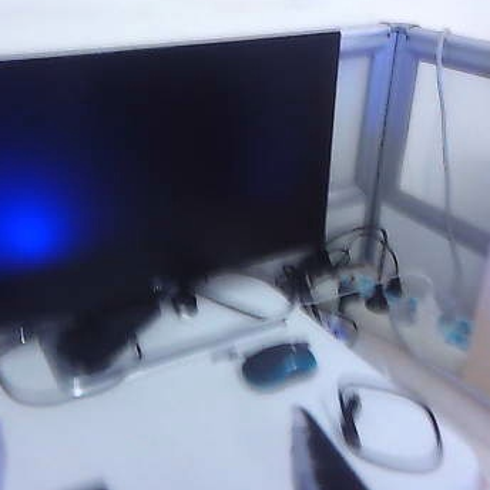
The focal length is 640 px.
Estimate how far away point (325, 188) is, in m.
0.917
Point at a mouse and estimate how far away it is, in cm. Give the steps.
Pixel: (281, 362)
Endpoints: (243, 379), (312, 352)
Span in pixels = sqrt((312 - 243)**2 + (379 - 352)**2) = 74 px
Actual span ~ 9.7 cm
Distance = focal length * actual span / span in pixels = 640 * 9.7 / 74 = 83.9 cm
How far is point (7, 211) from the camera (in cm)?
71.3
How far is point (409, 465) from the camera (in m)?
0.703
